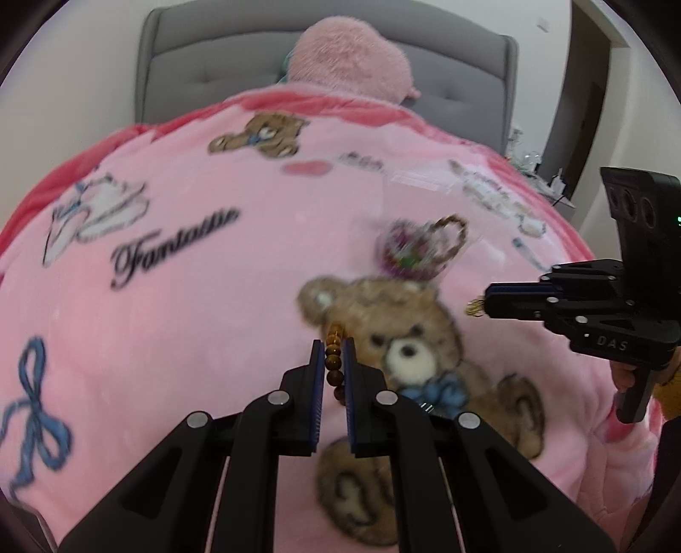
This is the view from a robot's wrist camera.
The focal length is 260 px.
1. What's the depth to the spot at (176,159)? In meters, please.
~0.371 m
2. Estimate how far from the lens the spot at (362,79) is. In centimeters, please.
~60.1 cm
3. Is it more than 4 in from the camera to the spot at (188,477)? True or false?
false
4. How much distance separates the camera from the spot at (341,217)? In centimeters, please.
~29.9 cm
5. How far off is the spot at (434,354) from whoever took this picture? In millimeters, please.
~191 mm
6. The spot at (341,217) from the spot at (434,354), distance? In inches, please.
~7.3 in
